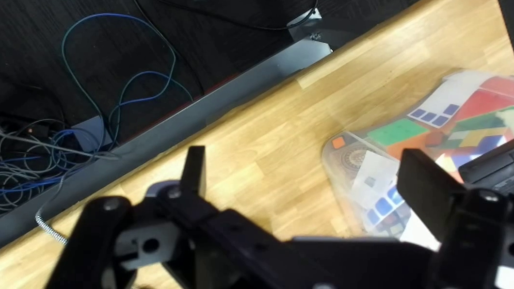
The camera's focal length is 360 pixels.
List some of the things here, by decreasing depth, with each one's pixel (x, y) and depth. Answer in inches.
- blue cable: [112, 125], 46.3 in
- blue cable: [60, 156], 45.8 in

